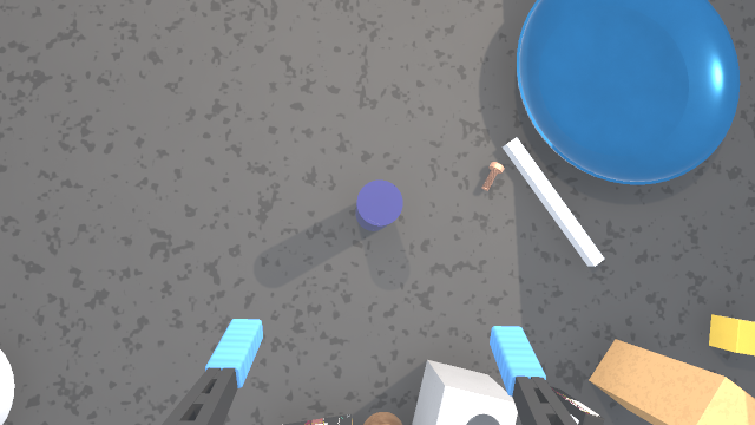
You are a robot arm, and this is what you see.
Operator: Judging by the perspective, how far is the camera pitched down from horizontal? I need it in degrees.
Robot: 84°
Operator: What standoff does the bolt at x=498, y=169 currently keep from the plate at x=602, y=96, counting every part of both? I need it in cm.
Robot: 3.6 centimeters
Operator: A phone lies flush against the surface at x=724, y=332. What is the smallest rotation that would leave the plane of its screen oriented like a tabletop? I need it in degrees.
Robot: 90°
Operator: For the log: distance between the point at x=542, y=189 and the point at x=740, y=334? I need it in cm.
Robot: 18.4 centimeters
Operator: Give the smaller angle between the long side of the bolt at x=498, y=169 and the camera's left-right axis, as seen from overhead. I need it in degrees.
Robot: 60°
